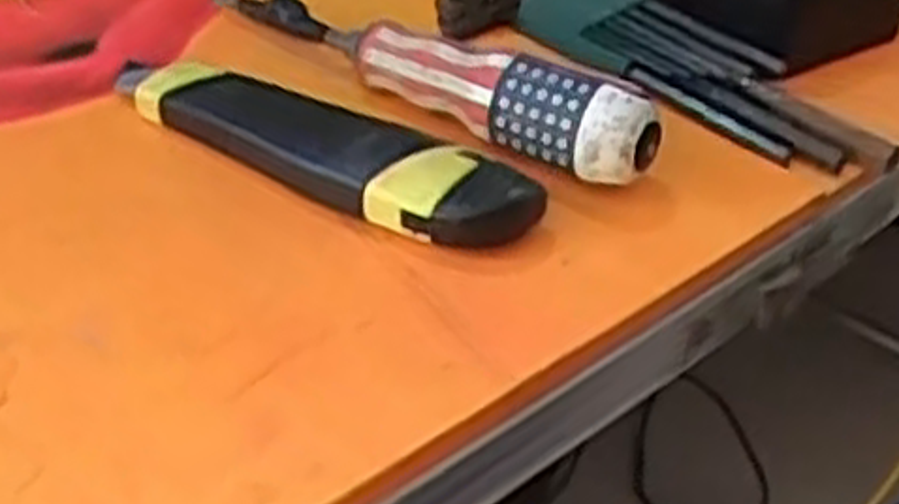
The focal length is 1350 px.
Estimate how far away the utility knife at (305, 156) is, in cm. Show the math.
Opposite edges: (118, 75), (537, 226)
Real size across the line of sight ≈ 14.2 cm
Apparent size = √((537 - 118)² + (226 - 75)²) = 445 px
Depth = focal length × real size / apparent size = 1350 × 14.2 / 445 = 43.1 cm
